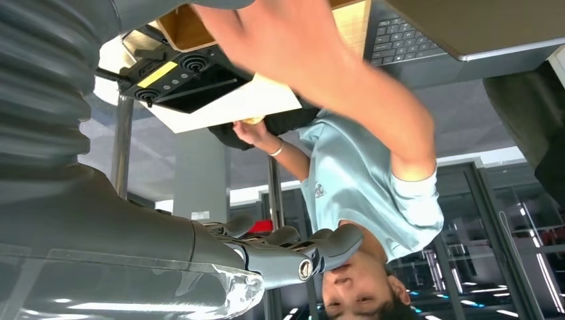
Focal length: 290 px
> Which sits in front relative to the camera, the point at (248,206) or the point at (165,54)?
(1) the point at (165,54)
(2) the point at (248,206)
(1)
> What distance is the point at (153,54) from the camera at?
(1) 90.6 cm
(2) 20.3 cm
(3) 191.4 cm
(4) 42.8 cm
(4)
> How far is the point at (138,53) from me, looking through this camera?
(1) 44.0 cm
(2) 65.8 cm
(1)
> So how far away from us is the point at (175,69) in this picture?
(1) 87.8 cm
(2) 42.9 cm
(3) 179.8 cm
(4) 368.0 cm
(2)
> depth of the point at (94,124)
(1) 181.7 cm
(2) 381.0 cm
(1)
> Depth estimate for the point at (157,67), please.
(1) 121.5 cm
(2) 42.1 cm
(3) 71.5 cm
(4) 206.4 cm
(2)
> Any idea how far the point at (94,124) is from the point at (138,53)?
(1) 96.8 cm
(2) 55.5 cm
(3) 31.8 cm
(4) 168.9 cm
(4)
